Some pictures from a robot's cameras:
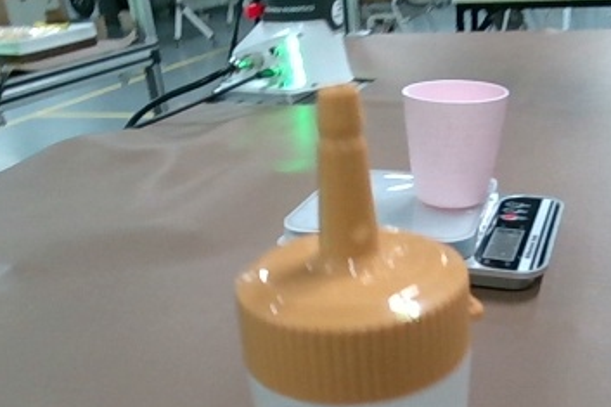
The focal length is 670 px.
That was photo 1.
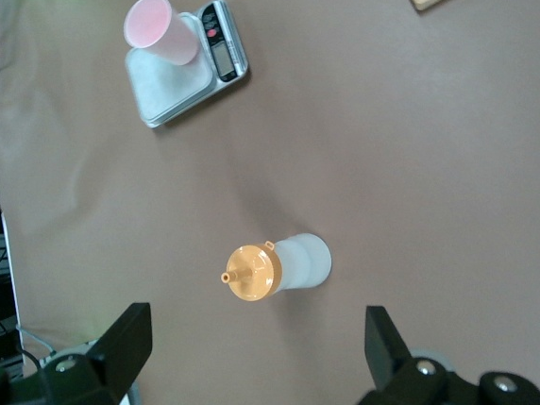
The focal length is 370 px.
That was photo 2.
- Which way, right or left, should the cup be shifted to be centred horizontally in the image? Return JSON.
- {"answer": "right"}
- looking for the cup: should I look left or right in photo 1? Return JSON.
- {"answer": "right"}
